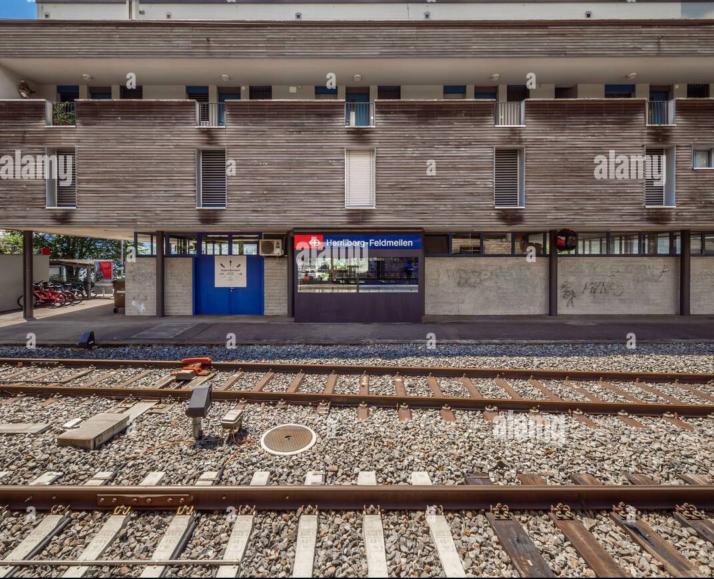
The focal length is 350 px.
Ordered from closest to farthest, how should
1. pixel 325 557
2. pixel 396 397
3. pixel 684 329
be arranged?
pixel 325 557
pixel 396 397
pixel 684 329

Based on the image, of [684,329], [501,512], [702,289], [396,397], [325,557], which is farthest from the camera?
[702,289]

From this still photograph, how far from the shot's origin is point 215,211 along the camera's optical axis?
1363cm

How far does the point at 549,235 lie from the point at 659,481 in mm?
14380

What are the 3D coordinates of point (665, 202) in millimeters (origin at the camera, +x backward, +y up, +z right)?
(-15432, 3594, 12616)

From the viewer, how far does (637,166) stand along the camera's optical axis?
48.9 ft

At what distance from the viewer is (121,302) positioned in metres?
16.5

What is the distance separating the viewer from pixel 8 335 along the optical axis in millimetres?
10657

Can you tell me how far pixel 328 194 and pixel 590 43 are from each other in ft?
38.8

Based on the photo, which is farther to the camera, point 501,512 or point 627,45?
point 627,45

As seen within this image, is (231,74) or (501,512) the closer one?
(501,512)

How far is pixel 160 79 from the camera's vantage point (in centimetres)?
1489

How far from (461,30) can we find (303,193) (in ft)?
28.9

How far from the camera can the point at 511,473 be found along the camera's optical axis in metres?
4.16

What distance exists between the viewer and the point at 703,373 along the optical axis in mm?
8010

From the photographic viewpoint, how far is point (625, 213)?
588 inches

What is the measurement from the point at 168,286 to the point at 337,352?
10412 mm

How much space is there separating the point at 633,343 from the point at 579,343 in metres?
1.58

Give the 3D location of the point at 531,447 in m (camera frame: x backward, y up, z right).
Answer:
(-4.78, -2.06, 2.24)

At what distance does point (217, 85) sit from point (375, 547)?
18248 millimetres

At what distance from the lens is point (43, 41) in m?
12.7

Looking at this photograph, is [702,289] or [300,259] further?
[702,289]

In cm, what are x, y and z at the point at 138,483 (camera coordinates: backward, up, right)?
(-372, -214, -242)
